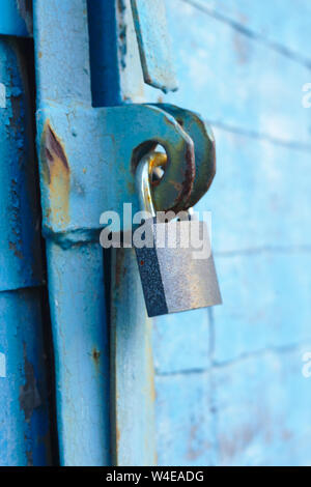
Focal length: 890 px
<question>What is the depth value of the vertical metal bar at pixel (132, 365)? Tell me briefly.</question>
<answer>The distance from the camera to the vertical metal bar at pixel (132, 365) is 40.9 cm.</answer>
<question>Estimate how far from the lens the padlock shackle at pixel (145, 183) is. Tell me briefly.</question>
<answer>The estimated depth of the padlock shackle at pixel (145, 183) from the camera is 38.4 cm.</answer>
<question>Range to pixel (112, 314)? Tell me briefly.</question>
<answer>Looking through the camera, pixel (112, 314) is about 39.8 cm away.</answer>
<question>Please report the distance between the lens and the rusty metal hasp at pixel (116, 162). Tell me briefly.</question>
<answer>The camera sees the rusty metal hasp at pixel (116, 162) at a depth of 39.2 cm.</answer>
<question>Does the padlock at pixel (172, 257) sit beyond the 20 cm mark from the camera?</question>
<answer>yes</answer>
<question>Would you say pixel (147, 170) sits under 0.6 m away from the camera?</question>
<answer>yes</answer>
